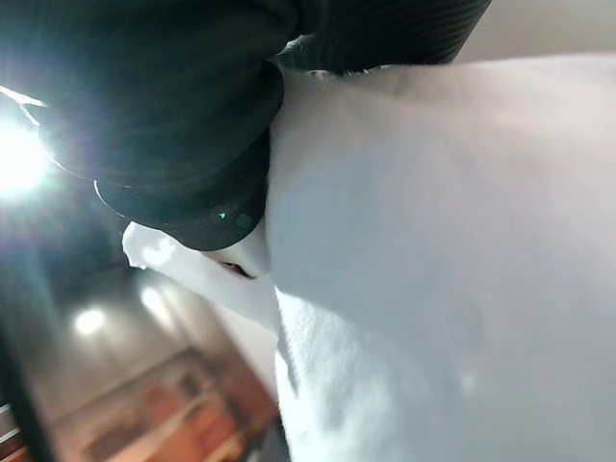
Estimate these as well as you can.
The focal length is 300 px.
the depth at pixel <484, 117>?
7.5 centimeters
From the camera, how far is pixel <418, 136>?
7.5 centimeters
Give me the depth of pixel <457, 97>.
7.5 centimeters
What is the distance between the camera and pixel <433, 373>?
6.6 centimeters
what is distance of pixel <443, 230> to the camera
7.4 centimeters
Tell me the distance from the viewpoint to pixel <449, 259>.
7.4 centimeters
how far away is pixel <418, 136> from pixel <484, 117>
1.7 centimeters
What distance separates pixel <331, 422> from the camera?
7.2 centimeters
